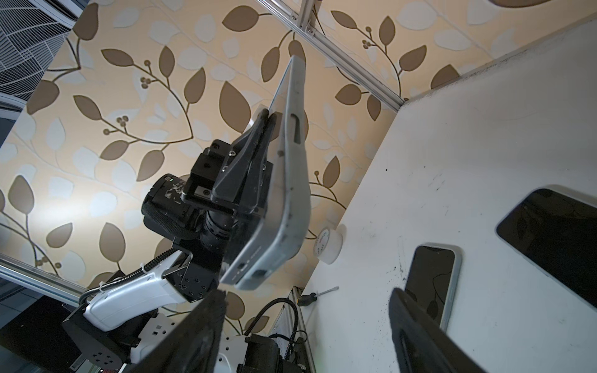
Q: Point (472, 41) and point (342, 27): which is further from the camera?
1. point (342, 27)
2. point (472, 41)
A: 1
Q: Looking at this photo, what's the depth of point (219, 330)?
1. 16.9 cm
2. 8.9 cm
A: 2
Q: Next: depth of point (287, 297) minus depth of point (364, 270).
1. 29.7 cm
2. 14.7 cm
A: 1
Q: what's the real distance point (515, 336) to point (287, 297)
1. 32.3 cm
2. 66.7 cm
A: 2
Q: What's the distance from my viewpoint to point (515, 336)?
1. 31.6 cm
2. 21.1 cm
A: 2
